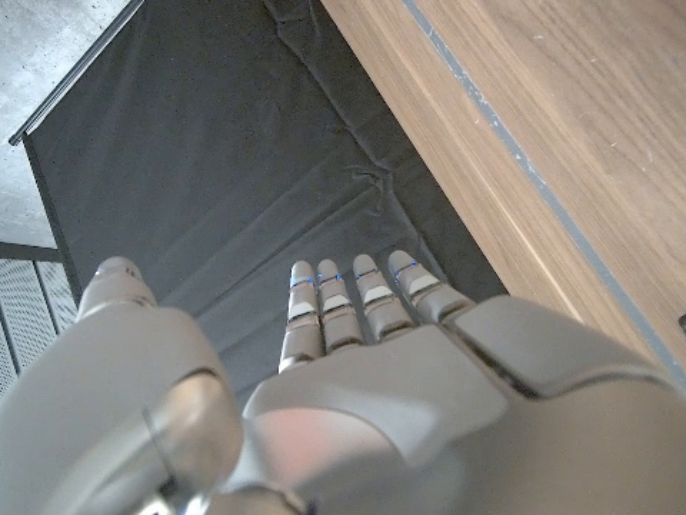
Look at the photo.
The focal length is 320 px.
1. Find the distance between the spot at (510,70) and the camera.
[A] 281 mm
[B] 530 mm
[A]
2. Depth estimate for the spot at (40,32), please.
[A] 2034 mm
[B] 450 mm
[C] 744 mm
[D] 1230 mm
[C]
3. The spot at (658,223) or the spot at (239,208): which one is farther away from the camera?
[A] the spot at (239,208)
[B] the spot at (658,223)
[A]
